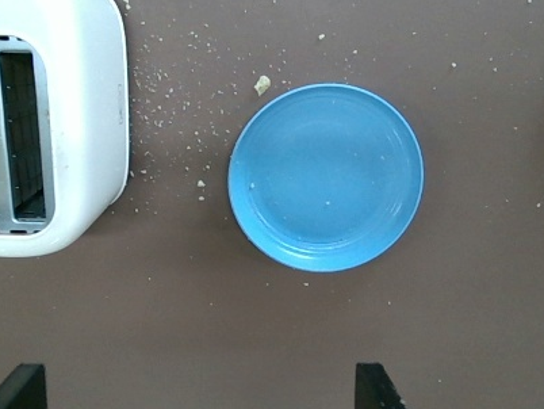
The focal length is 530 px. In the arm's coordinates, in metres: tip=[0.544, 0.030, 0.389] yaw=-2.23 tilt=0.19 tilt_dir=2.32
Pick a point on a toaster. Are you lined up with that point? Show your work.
Toaster: pixel (39, 29)
Where the gripper would land: (237, 132)
Offset right in the picture ≈ -0.133 m
Offset up in the picture ≈ 0.106 m
Picture right, in the arm's axes = (cos(yaw), sin(yaw)) = (cos(-2.23), sin(-2.23)) = (-0.612, -0.790)
Picture up, in the arm's axes = (-sin(yaw), cos(yaw)) = (0.790, -0.612)
Move = offset right · picture right + offset up · picture up = -0.133 · (-0.612, -0.790) + 0.106 · (0.790, -0.612) = (0.165, 0.040) m
New position = tip + move = (0.544, 0.030) + (0.165, 0.040) = (0.709, 0.070) m
Distance to move = √(0.165² + 0.040²) = 0.170 m
Lined up (within 0.02 m)? 0.170 ≥ 0.02, so no
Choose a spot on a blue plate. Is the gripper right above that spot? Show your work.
Blue plate: pixel (326, 174)
Where the gripper would land: (237, 132)
Offset right in the picture ≈ 0.092 m
Offset up in the picture ≈ -0.044 m
Picture right, in the arm's axes = (cos(yaw), sin(yaw)) = (cos(-2.23), sin(-2.23)) = (-0.612, -0.790)
Picture up, in the arm's axes = (-sin(yaw), cos(yaw)) = (0.790, -0.612)
Move = offset right · picture right + offset up · picture up = 0.092 · (-0.612, -0.790) + (-0.044) · (0.790, -0.612) = (-0.091, -0.046) m
New position = tip + move = (0.544, 0.030) + (-0.091, -0.046) = (0.453, -0.016) m
Distance to move = √((-0.091)² + (-0.046)²) = 0.102 m
Lined up (within 0.02 m)? 0.102 ≥ 0.02, so no
